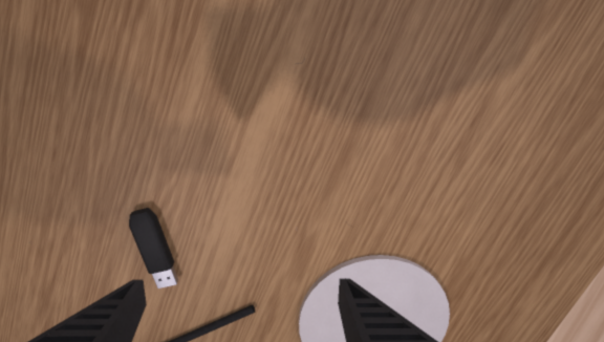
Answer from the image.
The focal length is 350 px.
**Looking at this photo, what's the depth of the USB stick @ (153, 247)? Reply in plain English.**
Approximately 7.6 inches.

**Looking at this photo, what's the depth of the spot at pixel (527, 110)? Reply in plain English.**
Approximately 7.8 inches.

**Looking at this photo, what's the depth of the coaster @ (385, 283)? Reply in plain English.**
Approximately 8.8 inches.

**Looking at this photo, what's the depth of the spot at pixel (180, 140)? Reply in plain English.**
Approximately 7.2 inches.

**Looking at this photo, what's the depth of the spot at pixel (515, 281)? Reply in plain English.**
Approximately 9.3 inches.

**Looking at this photo, what's the depth of the spot at pixel (513, 108)? Reply in plain English.**
Approximately 7.7 inches.

**How far does the spot at pixel (397, 221) lie from the point of view of this shot? Reply in plain English.**
8.4 inches from the camera.

